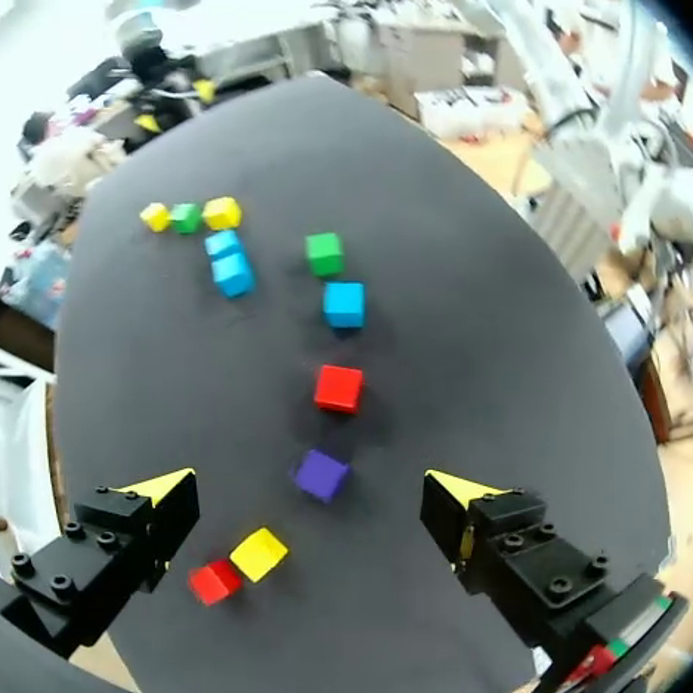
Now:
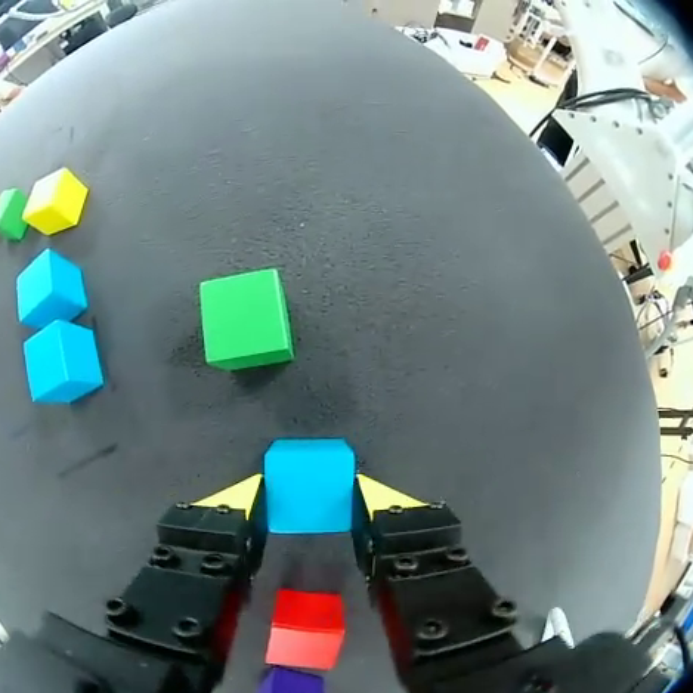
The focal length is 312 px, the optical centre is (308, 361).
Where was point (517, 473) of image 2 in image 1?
[463, 324]
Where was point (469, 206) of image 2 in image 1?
[428, 213]
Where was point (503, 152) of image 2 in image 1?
[455, 184]
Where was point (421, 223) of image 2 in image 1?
[402, 222]
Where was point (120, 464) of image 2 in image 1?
[257, 320]
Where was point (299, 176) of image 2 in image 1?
[348, 208]
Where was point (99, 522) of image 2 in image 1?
[234, 353]
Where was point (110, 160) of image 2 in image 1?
[250, 198]
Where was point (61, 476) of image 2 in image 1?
[214, 334]
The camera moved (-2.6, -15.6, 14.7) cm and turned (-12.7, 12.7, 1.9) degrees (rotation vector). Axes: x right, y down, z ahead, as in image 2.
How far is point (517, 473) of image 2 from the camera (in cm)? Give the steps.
Match in image 1: (463, 324)
Lens distortion: too large to triangulate
Depth by eye: about 12.6 cm
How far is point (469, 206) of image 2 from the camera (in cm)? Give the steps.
Match in image 1: (428, 213)
Lens distortion: too large to triangulate
Depth by eye: about 14.3 cm
